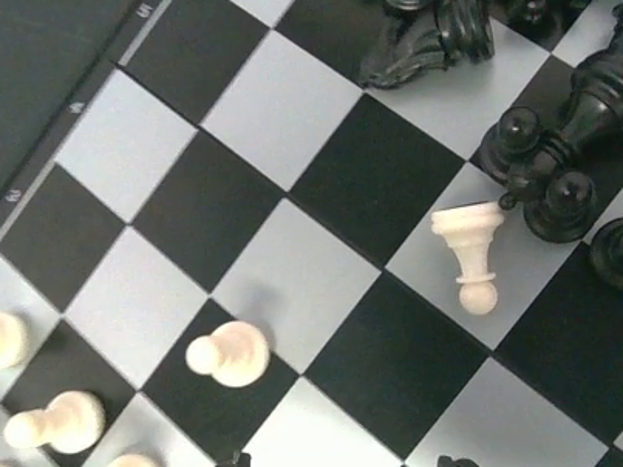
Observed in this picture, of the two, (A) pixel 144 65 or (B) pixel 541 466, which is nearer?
(B) pixel 541 466

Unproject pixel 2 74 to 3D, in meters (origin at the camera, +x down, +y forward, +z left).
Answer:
(-0.052, 0.205, 0.102)

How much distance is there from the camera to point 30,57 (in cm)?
20.3

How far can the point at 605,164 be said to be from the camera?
0.442 feet

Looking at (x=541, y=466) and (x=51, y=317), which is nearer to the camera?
(x=541, y=466)

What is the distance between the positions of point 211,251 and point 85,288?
0.125 feet

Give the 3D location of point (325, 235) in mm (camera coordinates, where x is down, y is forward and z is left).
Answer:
(1, 149, -3)

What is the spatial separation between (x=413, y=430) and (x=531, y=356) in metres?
0.031

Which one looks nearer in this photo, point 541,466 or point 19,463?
point 541,466

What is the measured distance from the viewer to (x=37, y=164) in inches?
6.99

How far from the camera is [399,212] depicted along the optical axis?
14.5 centimetres

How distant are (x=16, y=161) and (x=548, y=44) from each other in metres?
0.147

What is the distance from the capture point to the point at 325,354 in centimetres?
14.4

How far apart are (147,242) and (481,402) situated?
0.094m

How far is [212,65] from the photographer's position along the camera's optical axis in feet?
0.546

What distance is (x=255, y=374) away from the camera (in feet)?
0.472

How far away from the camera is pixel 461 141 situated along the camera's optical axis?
0.474ft

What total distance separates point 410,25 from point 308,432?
0.101 metres

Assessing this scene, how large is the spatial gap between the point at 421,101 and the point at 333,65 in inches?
0.98

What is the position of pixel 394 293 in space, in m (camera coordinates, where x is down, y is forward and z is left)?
(0.014, 0.142, -0.020)

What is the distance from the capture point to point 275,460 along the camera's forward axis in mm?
143
